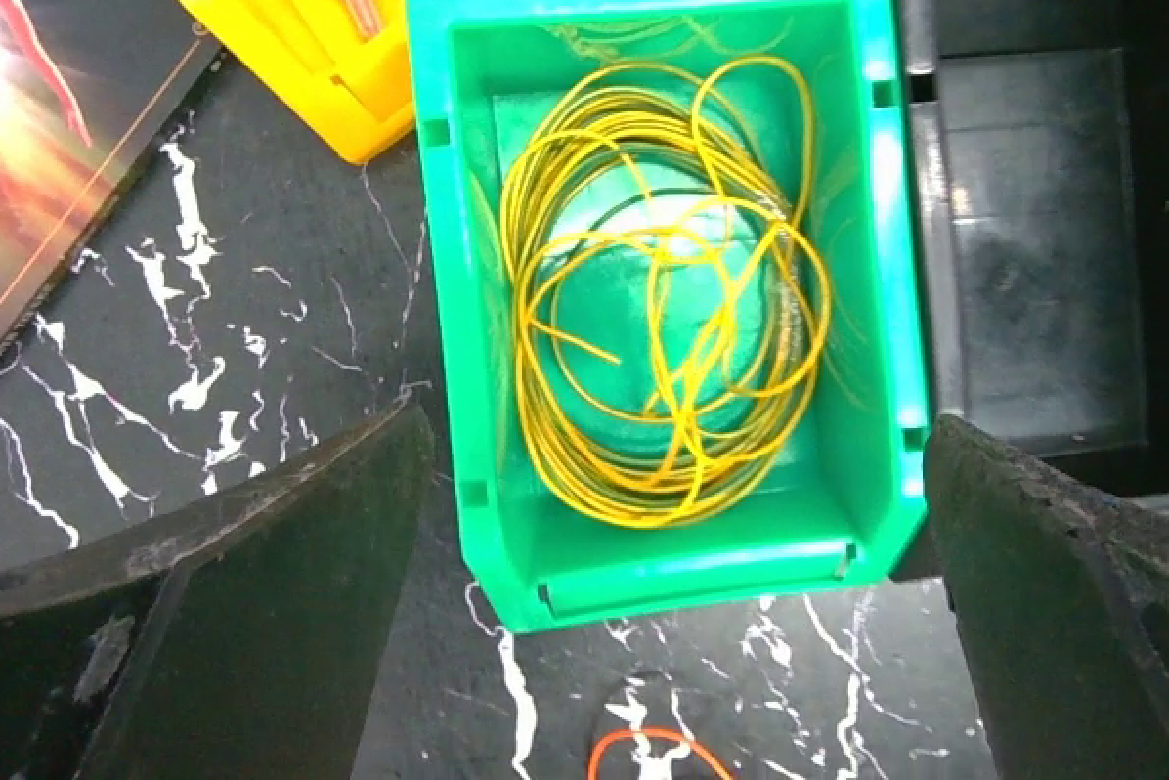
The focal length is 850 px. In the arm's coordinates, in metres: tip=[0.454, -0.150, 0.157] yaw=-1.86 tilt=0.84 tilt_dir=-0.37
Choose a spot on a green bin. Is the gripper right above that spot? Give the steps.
Green bin: at (511, 38)
Spot straight below the gripper: (638, 356)
Error right in the image ≈ -0.035 m
Error up in the image ≈ 0.086 m
Image right, in the arm's axes = (cos(yaw), sin(yaw)) = (cos(-1.86), sin(-1.86)) = (-0.285, -0.958)
Image up, in the arm's axes = (-sin(yaw), cos(yaw)) = (0.958, -0.285)
Move = error right · image right + error up · image up = -0.035 · (-0.285, -0.958) + 0.086 · (0.958, -0.285) = (0.092, 0.009) m
New position = tip + move = (0.454, -0.150) + (0.092, 0.009) = (0.546, -0.141) m
Length of the move = √(0.092² + 0.009²) = 0.092 m
Lined up (within 0.02 m)? 0.092 ≥ 0.02, so no
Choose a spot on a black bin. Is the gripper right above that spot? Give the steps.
Black bin: at (1121, 61)
Spot straight below the gripper: (638, 356)
Error right in the image ≈ 0.170 m
Error up in the image ≈ 0.103 m
Image right, in the arm's axes = (cos(yaw), sin(yaw)) = (cos(-1.86), sin(-1.86)) = (-0.285, -0.958)
Image up, in the arm's axes = (-sin(yaw), cos(yaw)) = (0.958, -0.285)
Move = error right · image right + error up · image up = 0.170 · (-0.285, -0.958) + 0.103 · (0.958, -0.285) = (0.050, -0.192) m
New position = tip + move = (0.454, -0.150) + (0.050, -0.192) = (0.504, -0.342) m
Length of the move = √(0.050² + (-0.192)²) = 0.198 m
Lined up (within 0.02 m)? 0.198 ≥ 0.02, so no
